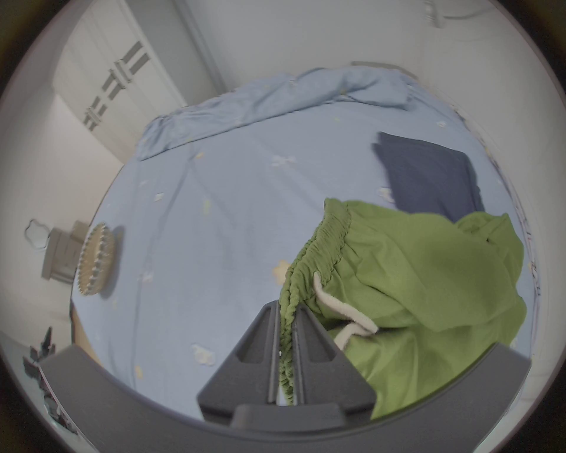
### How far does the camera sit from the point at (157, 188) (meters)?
0.417 meters.

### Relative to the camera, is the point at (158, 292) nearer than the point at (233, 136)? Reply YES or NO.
YES.

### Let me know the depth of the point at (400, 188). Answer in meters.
0.228 meters.

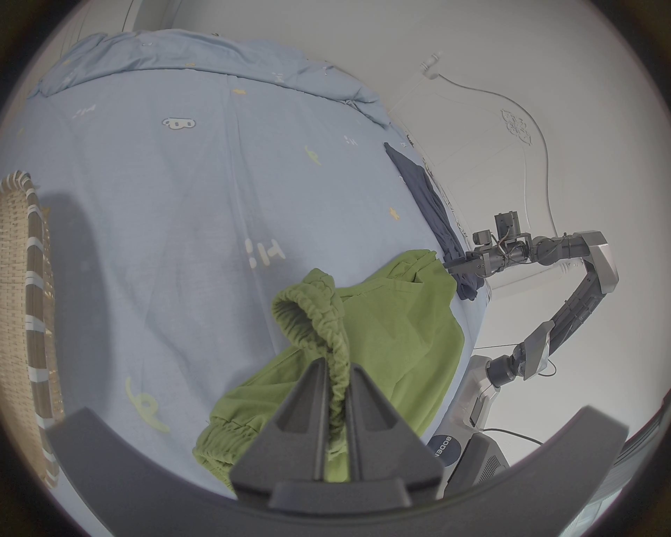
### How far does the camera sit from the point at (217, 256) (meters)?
0.159 meters.

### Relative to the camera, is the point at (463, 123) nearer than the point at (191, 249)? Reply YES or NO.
NO.

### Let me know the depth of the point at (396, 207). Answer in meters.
0.429 meters.

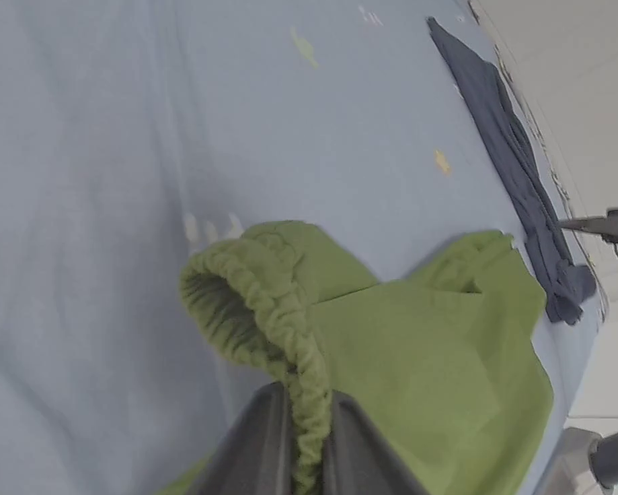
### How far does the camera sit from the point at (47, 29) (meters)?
0.164 meters.

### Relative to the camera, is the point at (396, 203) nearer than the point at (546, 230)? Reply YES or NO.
YES.

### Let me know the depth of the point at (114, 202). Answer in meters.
0.173 meters.

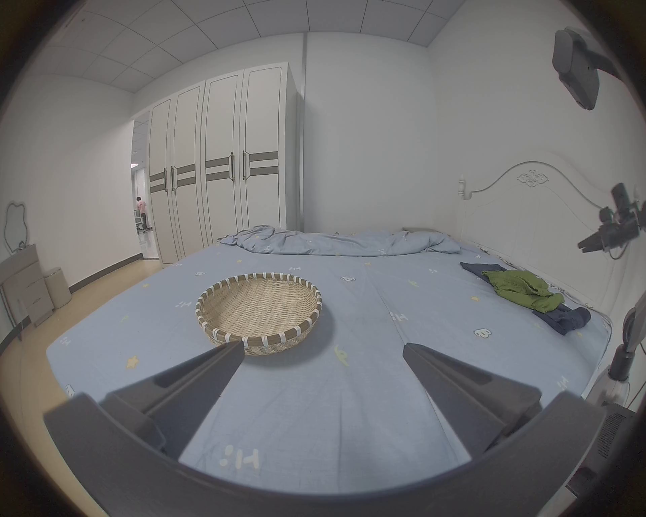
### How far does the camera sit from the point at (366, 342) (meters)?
0.346 meters.

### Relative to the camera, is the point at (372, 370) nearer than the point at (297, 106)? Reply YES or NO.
YES.

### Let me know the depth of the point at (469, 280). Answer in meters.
0.595 meters.

